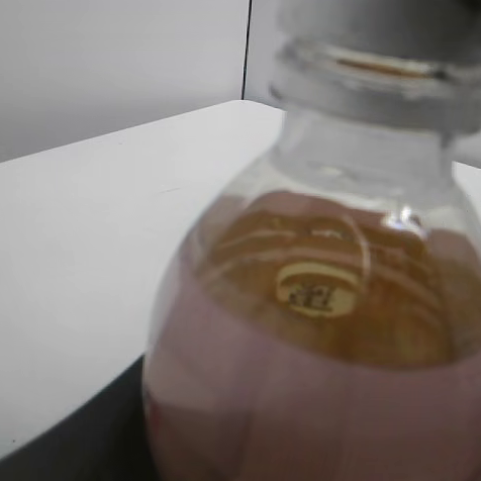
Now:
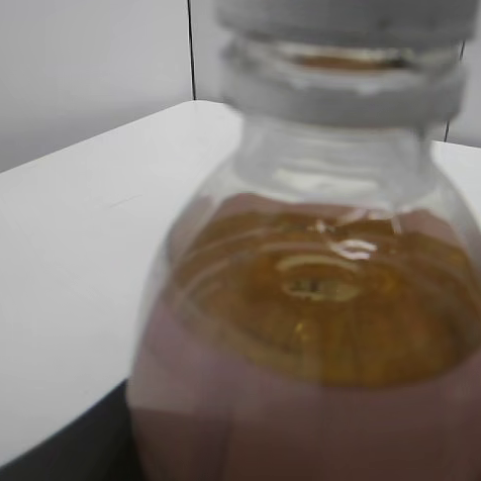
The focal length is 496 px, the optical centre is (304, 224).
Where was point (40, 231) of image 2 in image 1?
[89, 208]
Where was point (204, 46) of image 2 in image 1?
[259, 49]
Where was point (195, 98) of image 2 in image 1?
[243, 98]
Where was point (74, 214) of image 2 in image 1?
[121, 196]
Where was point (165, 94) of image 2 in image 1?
[215, 90]
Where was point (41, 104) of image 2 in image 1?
[100, 86]
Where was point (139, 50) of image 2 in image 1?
[197, 45]
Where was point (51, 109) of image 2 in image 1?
[107, 92]
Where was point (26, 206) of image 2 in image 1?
[77, 182]
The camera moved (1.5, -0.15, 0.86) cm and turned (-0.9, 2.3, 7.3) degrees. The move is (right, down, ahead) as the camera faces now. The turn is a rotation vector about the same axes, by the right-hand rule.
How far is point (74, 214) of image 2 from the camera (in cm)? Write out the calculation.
In image 1: (121, 196)
Lens distortion: small
With the camera's turn undone = (121, 196) rotated by (0.9, -2.3, -7.3) degrees = (95, 213)
Shift in x = 95 - 74 = 21 px
Pixels from centre = 95 - 304 = -209 px
Depth = (focal length * move right - pixels from centre * move ahead) / shift = (496 * 1.5 - (-209) * 0.86) / 21 = (744 - (-179.74)) / 21 = 923.74 / 21 = 44.0 cm
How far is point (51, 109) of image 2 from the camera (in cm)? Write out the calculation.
In image 1: (107, 92)
Lens distortion: small
With the camera's turn undone = (107, 92) rotated by (0.9, -2.3, -7.3) degrees = (67, 109)
Shift in x = 67 - 51 = 16 px
Pixels from centre = 67 - 304 = -237 px
Depth = (focal length * move right - pixels from centre * move ahead) / shift = (496 * 1.5 - (-237) * 0.86) / 16 = (744 - (-203.82)) / 16 = 947.82 / 16 = 59.2 cm
